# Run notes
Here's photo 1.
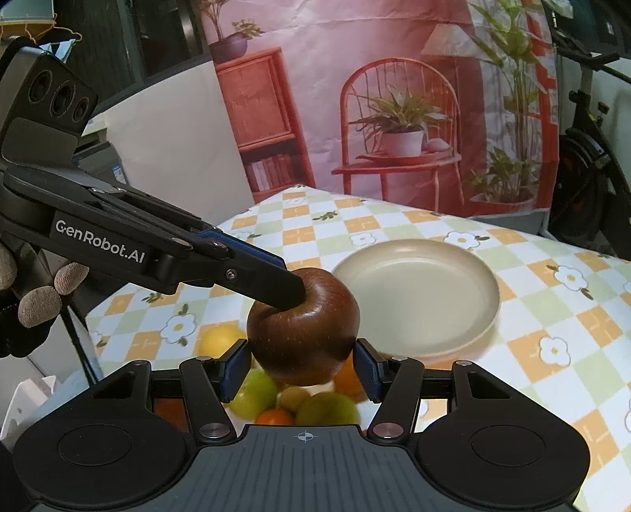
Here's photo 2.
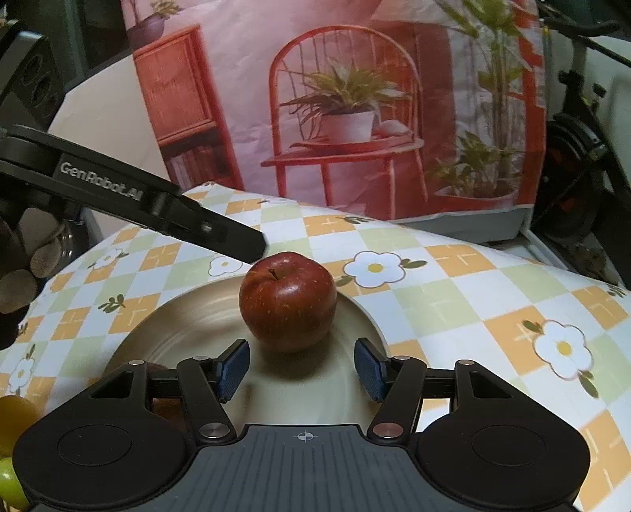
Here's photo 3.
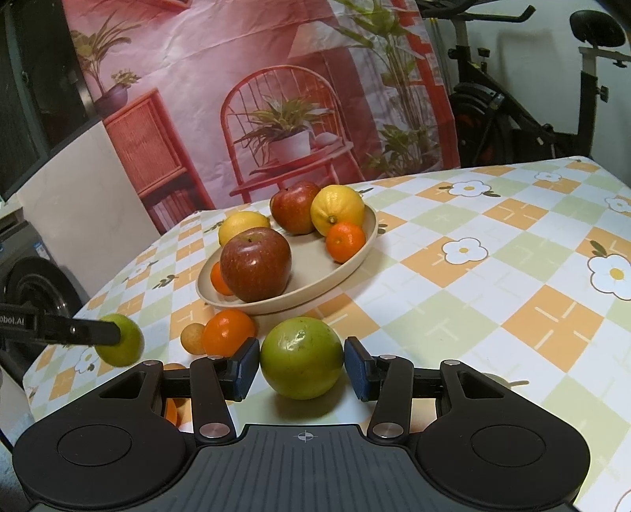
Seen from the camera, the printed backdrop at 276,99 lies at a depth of 32.3 inches.
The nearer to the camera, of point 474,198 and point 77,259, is point 474,198.
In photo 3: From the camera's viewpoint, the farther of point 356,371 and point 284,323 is point 284,323.
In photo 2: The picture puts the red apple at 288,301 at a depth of 6.2 inches.
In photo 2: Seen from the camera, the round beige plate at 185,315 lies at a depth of 8.9 inches.
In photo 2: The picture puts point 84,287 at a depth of 13.1 inches.
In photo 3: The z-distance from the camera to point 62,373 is 11.5 inches.
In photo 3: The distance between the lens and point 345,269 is 8.7 inches.
